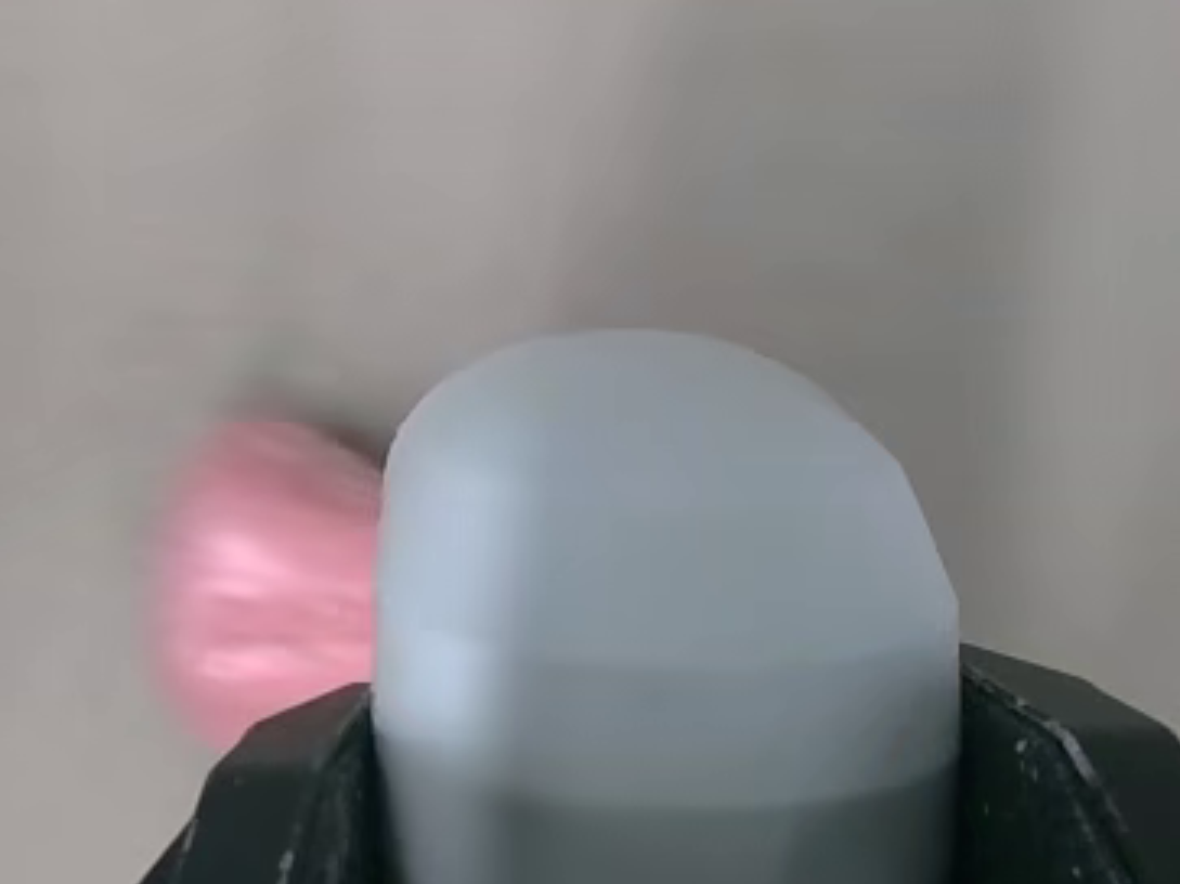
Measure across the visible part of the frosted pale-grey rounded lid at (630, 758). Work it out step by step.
Actual span ≈ 3.8 cm
Opposite edges: (378, 758), (954, 758)
Span in pixels = 954 − 378 = 576 px
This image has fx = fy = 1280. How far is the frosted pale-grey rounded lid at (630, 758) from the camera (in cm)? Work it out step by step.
Depth = focal length × actual span / span in pixels = 1280 × 3.8 / 576 = 8.4 cm
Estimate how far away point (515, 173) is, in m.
0.164
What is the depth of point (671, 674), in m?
0.077
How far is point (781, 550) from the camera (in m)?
0.080
